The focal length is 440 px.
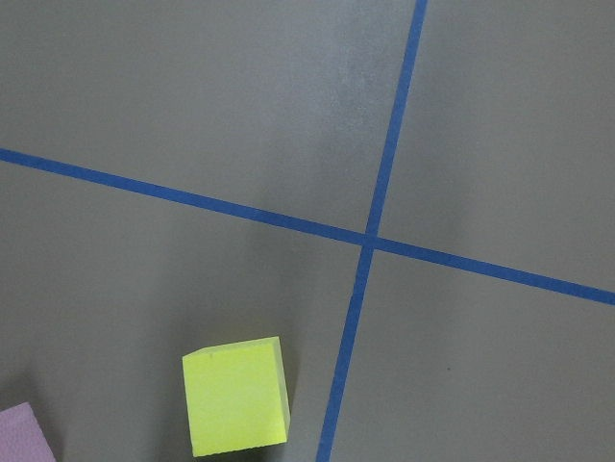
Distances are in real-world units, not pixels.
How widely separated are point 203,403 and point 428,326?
0.178m

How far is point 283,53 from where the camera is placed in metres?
0.384

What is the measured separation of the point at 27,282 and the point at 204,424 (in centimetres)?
19.1

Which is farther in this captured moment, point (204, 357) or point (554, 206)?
point (554, 206)

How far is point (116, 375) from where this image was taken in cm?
34.2

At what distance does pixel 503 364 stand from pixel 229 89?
315 mm

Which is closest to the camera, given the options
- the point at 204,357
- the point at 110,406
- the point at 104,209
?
the point at 204,357

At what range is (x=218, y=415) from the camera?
282 millimetres

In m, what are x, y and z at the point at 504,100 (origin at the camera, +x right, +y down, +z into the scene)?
(0.168, -0.110, 0.378)

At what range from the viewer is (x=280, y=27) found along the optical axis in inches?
15.24

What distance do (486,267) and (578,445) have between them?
15.0 cm

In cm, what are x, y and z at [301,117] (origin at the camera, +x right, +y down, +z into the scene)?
(-0.5, -9.4, 37.5)

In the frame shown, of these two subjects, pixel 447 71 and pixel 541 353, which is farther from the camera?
pixel 447 71

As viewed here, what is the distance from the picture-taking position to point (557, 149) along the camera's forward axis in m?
0.372

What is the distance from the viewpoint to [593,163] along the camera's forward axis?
1.215ft

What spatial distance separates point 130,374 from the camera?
34.2 centimetres

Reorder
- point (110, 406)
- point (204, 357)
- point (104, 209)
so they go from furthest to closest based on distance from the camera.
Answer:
1. point (104, 209)
2. point (110, 406)
3. point (204, 357)

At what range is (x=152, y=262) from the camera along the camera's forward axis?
0.356 metres

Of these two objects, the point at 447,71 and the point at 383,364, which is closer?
the point at 383,364

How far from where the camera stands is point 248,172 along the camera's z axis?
0.368m

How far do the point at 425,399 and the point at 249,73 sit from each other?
0.992 ft

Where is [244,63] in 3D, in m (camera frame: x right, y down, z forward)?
(-0.054, -0.143, 0.382)

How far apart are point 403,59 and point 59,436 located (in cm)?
41.1
